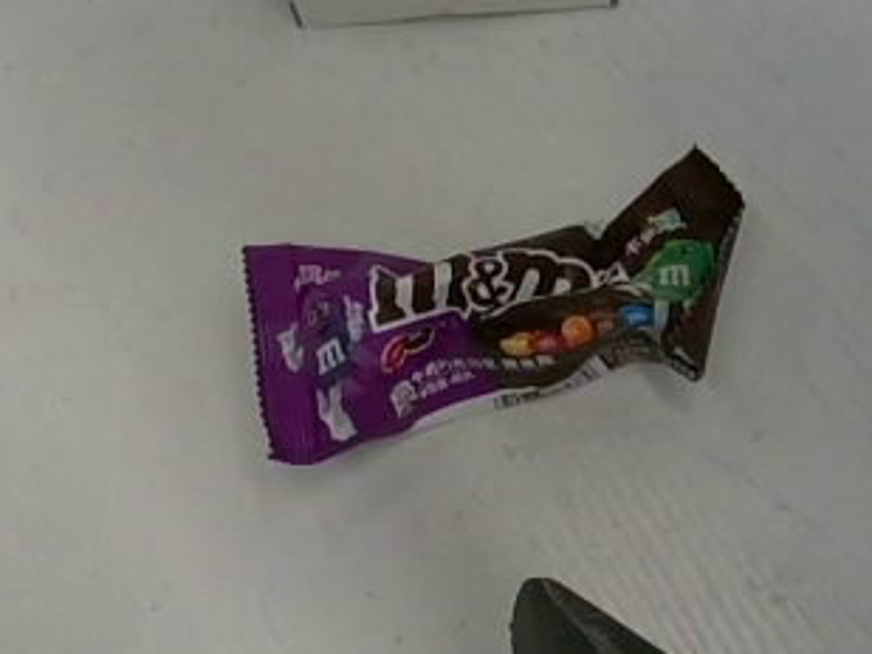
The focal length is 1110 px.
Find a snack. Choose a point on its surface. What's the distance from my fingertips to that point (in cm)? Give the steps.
Where the fingertips would meet: at (244, 605), depth: about 14.9 cm
Snack: at (376, 345), depth: about 27.9 cm
Forward = object depth - fingertip depth = 27.9 - 14.9 = 13.0 cm
Right of the fingertips: about 2.8 cm
Down from the fingertips: about -5.1 cm
Total distance = sqrt(forward^2 + right^2 + down^2) = sqrt(13.0^2 + 2.8^2 + (-5.1)^2) = 14.2 cm
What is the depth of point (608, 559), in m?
0.283
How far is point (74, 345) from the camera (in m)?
0.335
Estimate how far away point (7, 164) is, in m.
0.355
